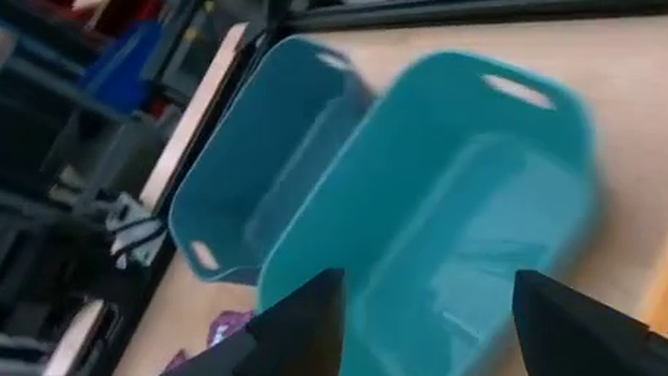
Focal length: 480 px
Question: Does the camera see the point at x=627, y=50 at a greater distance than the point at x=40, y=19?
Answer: Nope.

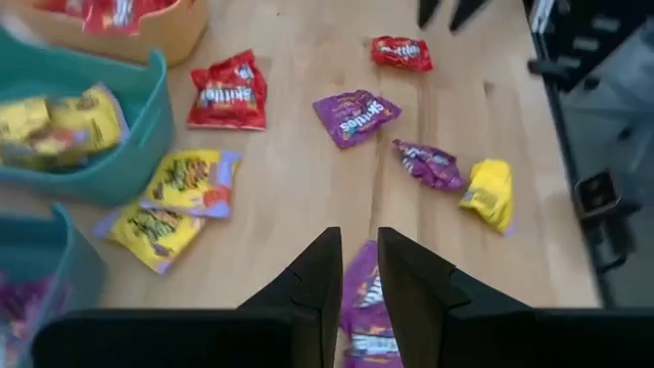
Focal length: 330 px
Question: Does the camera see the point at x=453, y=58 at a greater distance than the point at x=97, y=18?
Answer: Yep.

